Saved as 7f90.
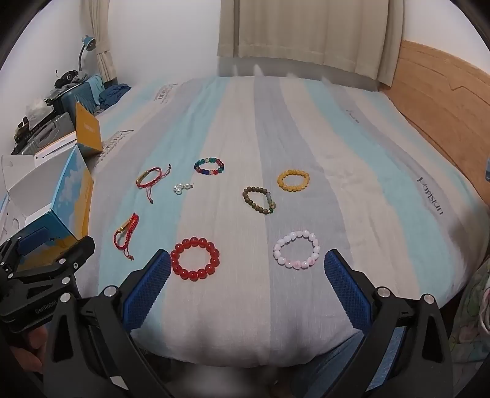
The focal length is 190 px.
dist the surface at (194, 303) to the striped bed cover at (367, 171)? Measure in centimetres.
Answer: 49.3 cm.
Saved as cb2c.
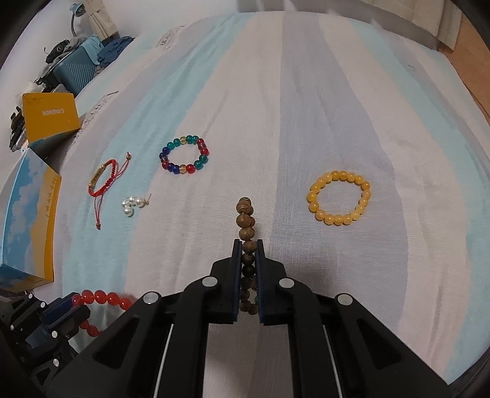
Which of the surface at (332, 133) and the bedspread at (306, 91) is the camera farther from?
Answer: The bedspread at (306, 91).
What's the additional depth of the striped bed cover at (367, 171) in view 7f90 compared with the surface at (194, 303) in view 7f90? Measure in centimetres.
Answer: 21.2 cm.
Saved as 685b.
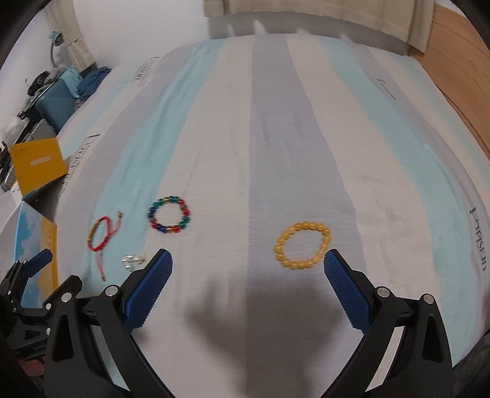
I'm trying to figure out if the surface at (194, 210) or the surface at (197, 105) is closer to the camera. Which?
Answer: The surface at (194, 210).
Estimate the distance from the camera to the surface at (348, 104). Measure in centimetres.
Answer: 38.6 cm.
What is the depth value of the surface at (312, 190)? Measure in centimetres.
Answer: 26.0 cm.
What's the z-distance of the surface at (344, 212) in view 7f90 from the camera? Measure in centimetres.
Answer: 33.3 cm.
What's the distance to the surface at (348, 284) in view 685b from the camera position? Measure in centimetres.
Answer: 7.9 cm.
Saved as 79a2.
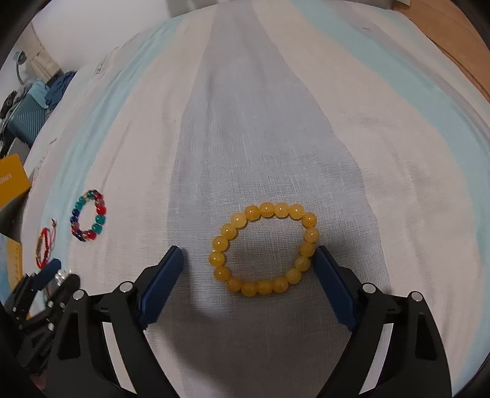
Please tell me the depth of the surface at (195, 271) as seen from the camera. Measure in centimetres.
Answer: 11.5 cm.
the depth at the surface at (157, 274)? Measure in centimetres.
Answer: 8.0 cm.
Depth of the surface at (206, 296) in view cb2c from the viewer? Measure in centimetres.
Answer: 7.0 cm.
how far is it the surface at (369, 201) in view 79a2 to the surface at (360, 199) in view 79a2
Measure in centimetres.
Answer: 0.9 cm.
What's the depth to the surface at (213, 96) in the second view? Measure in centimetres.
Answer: 28.5 cm.
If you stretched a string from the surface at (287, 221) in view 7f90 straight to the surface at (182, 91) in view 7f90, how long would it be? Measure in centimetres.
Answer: 96.5 cm.
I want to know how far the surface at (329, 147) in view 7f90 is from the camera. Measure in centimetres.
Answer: 50.9 cm.
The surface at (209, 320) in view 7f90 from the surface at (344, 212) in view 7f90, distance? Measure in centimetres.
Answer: 29.8 cm.
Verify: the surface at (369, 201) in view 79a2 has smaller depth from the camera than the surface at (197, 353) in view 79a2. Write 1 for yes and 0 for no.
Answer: 0
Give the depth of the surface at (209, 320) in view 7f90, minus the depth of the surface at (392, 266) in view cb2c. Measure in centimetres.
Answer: 6.5 cm.
